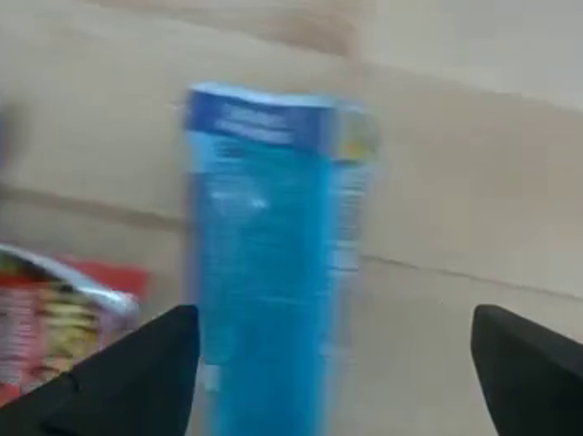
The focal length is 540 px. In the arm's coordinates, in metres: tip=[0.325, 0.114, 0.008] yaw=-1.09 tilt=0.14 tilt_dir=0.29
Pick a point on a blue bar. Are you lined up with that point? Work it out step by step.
Blue bar: pixel (265, 279)
Going straight down, the gripper lands at: (327, 286)
Error right in the image: about -0.015 m
Error up in the image: about 0.008 m
Image right, in the arm's axes = (cos(yaw), sin(yaw)) = (cos(-1.09), sin(-1.09)) = (0.462, -0.887)
Image up, in the arm's axes = (-sin(yaw), cos(yaw)) = (0.887, 0.462)
Move = error right * image right + error up * image up = -0.015 * (0.462, -0.887) + 0.008 * (0.887, 0.462) = (0.000, 0.017) m
New position = tip + move = (0.325, 0.114) + (0.000, 0.017) = (0.325, 0.131) m
Length of the move = sqrt(0.000^2 + 0.017^2) = 0.017 m
Lined up (within 0.02 m)? 0.017 < 0.02, so yes
